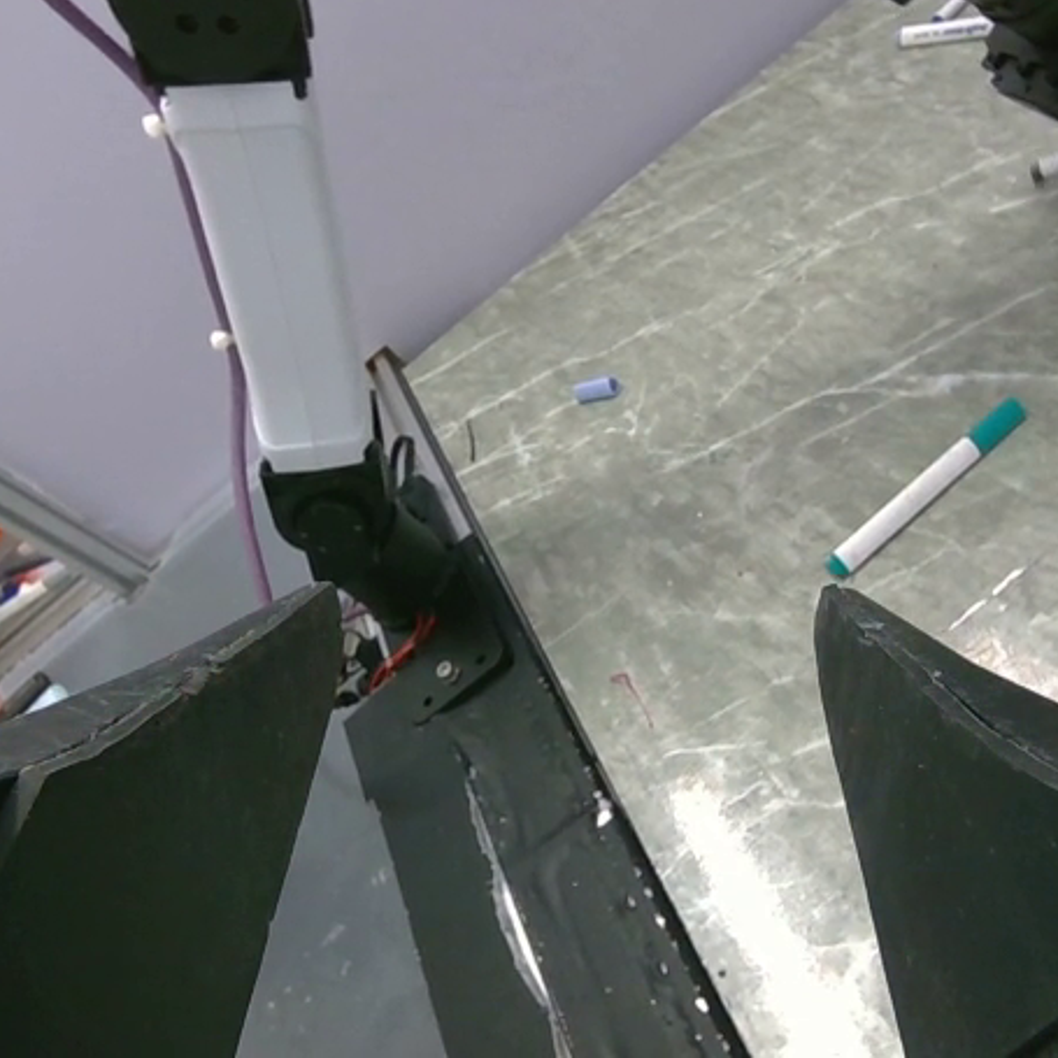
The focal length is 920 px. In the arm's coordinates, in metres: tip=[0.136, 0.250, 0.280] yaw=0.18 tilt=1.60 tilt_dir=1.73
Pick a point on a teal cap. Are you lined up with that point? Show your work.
Teal cap: pixel (1010, 417)
Where the gripper would land if lowered vertically: (980, 982)
Offset right in the picture ≈ 0.079 m
Offset up in the picture ≈ 0.239 m
Picture right, in the arm's axes = (cos(yaw), sin(yaw)) = (cos(0.18), sin(0.18)) = (0.984, 0.179)
Picture up, in the arm's axes = (-sin(yaw), cos(yaw)) = (-0.179, 0.984)
Move = offset right × picture right + offset up × picture up = 0.079 × (0.984, 0.179) + 0.239 × (-0.179, 0.984) = (0.035, 0.249) m
Goal = tip + move = (0.136, 0.250) + (0.035, 0.249) = (0.171, 0.499) m
Distance to move = √(0.035² + 0.249²) = 0.251 m
Lined up (within 0.02 m)? 0.251 ≥ 0.02, so no
